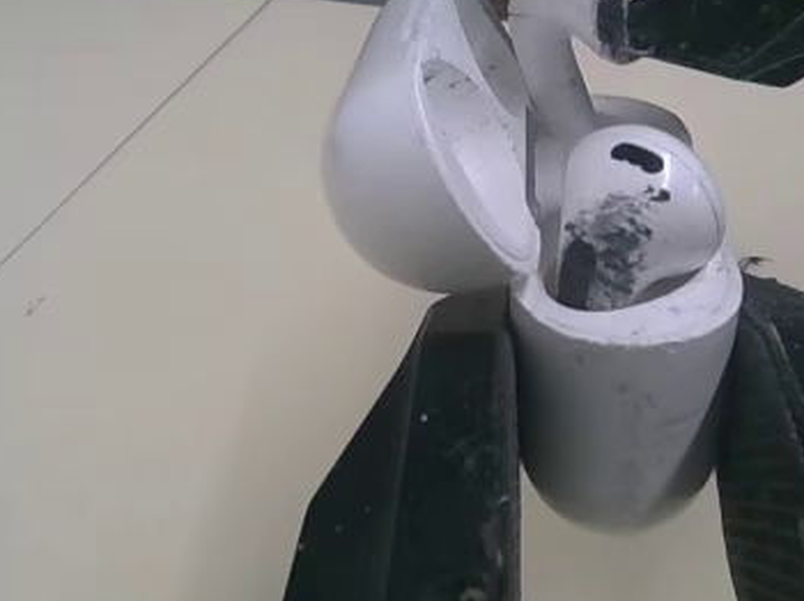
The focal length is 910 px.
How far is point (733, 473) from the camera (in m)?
0.076
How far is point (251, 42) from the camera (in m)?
0.554
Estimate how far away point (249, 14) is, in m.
0.614
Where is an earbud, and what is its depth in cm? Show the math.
Position in the image: (642, 203)
Edges: (560, 216), (725, 224)
Span in pixels = √((725 - 560)² + (224 - 216)²) = 165 px
Real span ≈ 1.4 cm
Depth = focal length × real span / span in pixels = 910 × 1.4 / 165 = 7.7 cm
